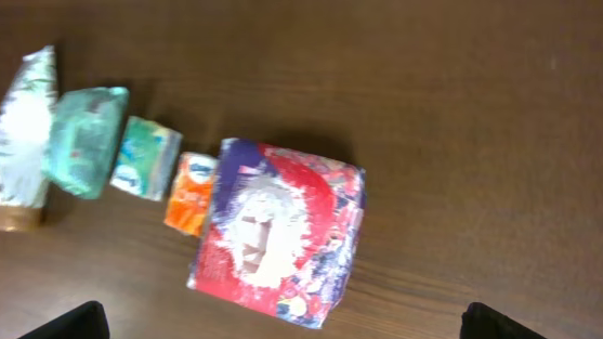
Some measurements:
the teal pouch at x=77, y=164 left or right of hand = Left.
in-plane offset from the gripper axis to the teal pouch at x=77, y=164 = Left: 20.6cm, down: 4.8cm.
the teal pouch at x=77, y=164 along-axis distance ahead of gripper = 26.0cm.
